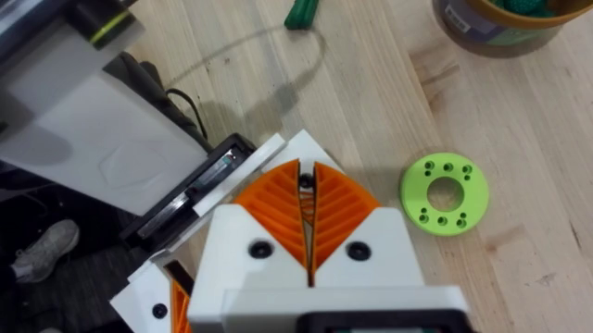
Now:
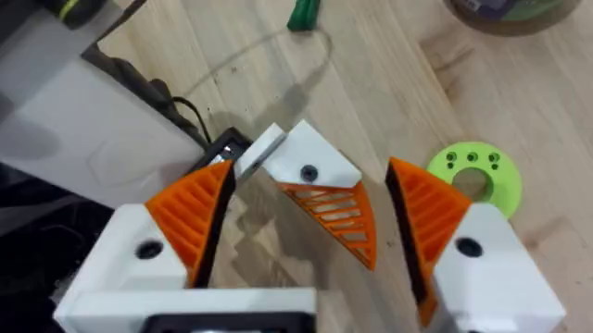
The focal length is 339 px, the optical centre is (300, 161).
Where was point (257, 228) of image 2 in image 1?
hidden
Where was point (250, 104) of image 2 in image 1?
[241, 97]
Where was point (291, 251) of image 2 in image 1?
hidden
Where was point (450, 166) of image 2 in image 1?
[428, 173]
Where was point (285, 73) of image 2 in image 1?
[278, 70]
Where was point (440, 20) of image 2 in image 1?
[431, 35]
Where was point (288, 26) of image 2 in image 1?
[285, 24]
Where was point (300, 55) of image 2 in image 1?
[295, 53]
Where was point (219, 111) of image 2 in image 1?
[209, 100]
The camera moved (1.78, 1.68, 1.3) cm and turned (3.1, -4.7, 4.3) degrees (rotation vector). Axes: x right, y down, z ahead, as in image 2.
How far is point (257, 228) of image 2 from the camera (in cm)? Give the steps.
In image 1: hidden, so can't triangulate
Estimated depth ≈ 39.3 cm
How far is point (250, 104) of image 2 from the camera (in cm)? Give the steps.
In image 1: (241, 97)
Lens distortion: small
Corrected for the turn = (241, 97) rotated by (-3.1, 4.7, -4.3) degrees = (266, 120)
Parallax in x = 266 − 250 = 16 px
Pixels from centre = 266 − 300 = -34 px
Depth = (focal length × move right − pixels from centre × move ahead) ÷ parallax = (339 × 1.78 − (-34) × 1.3) ÷ 16 = (603.42 − (-44.2)) ÷ 16 = 647.62 ÷ 16 = 40.5 cm
